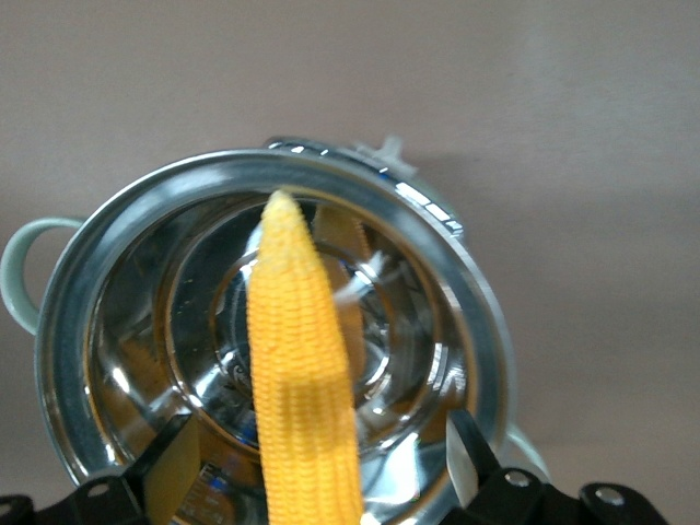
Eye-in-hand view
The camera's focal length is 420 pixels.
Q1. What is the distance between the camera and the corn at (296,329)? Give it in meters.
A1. Depth: 0.185 m.

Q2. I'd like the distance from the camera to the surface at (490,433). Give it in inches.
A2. Its depth is about 7.9 in.

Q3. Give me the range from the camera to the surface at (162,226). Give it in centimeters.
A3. Close to 20.7 cm.

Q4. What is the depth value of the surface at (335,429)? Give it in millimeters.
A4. I'd say 194 mm.

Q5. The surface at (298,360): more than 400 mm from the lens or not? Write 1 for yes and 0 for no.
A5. 0

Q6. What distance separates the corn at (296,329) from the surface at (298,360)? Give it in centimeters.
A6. I'd say 1.4 cm.

